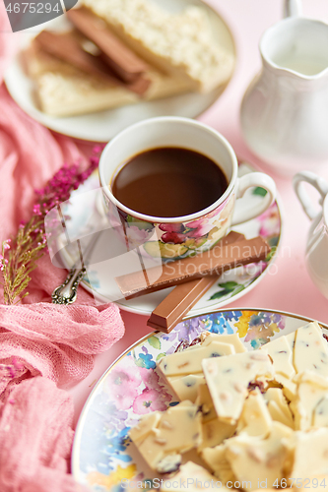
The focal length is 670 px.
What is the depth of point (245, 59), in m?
0.559
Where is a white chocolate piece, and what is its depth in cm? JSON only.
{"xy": [192, 358], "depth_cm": 39.3}
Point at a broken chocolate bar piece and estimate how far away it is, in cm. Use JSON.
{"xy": [194, 267], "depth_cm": 43.4}
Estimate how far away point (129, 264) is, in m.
0.446
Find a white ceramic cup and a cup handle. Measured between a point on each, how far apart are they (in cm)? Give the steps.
White ceramic cup: at (180, 226), depth: about 41.0 cm
Cup handle: at (257, 208), depth: about 45.2 cm
Offset in the image plane: about 5.5 cm
Depth offset = 45.2 - 41.0 = 4.2 cm
Total distance = sqrt(offset in the image plane^2 + depth offset^2) = sqrt(5.5^2 + 4.2^2) = 6.9 cm
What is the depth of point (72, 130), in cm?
49.5
